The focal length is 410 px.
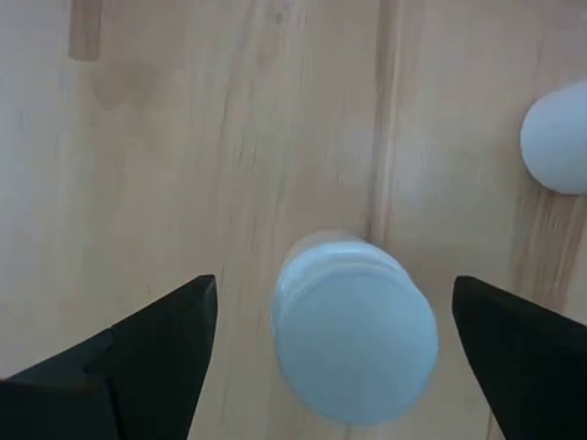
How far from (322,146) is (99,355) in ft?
0.420

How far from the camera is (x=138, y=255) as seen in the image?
175mm

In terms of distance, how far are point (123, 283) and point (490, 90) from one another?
0.574 feet

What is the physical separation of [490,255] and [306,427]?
0.107 metres

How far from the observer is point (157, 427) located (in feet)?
0.236

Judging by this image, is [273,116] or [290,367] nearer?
[290,367]

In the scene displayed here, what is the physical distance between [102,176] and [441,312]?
15.5 cm

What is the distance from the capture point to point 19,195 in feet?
0.579

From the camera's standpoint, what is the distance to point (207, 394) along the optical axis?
0.573 feet

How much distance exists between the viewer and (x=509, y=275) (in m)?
0.170

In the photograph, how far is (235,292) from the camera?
0.571ft

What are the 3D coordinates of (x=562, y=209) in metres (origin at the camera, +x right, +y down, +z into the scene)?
(0.113, -0.004, 0.169)

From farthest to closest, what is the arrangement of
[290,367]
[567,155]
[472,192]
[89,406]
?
[472,192] > [567,155] > [290,367] > [89,406]

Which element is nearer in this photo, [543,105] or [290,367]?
[290,367]

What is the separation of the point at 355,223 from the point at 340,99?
0.173 feet

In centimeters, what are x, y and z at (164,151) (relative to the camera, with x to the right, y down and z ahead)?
(-5.5, -2.9, 17.5)

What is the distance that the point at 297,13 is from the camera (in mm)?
173

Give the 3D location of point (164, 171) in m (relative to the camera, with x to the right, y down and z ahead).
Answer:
(-0.055, -0.020, 0.175)

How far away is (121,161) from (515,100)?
0.553 feet

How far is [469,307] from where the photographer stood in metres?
0.096

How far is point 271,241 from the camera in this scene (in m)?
0.174

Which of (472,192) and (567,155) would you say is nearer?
(567,155)

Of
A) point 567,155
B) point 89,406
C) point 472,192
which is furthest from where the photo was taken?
point 472,192
